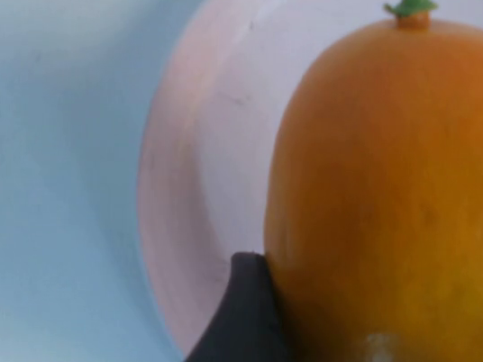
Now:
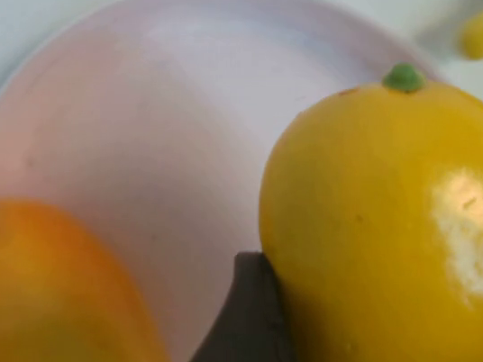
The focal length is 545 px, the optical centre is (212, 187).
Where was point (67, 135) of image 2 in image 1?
[296, 18]
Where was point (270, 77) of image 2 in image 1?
out of view
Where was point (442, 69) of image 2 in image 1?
out of view
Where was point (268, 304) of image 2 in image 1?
on the gripper
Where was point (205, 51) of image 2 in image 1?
out of view
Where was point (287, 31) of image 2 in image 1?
out of view
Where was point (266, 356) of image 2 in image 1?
on the gripper
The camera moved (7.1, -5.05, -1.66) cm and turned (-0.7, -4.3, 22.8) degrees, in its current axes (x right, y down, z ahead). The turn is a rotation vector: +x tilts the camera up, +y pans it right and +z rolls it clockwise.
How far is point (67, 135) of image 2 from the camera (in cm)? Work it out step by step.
In image 1: (296, 18)
Lens distortion: small
Without the rotation = (296, 18) rotated by (0.7, 4.3, -22.8) degrees = (263, -19)
Parallax in x = 263 − 67 = 196 px
Pixels from centre = 263 − 212 = 51 px
Depth = (focal length × move right − pixels from centre × move ahead) / parallax = (545 × 7.1 − 51 × (-1.66)) / 196 = (3869.5 − (-84.66)) / 196 = 3954.16 / 196 = 20.2 cm
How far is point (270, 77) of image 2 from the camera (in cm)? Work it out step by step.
In image 1: out of view, so can't triangulate
Estimated depth ≈ 19.1 cm
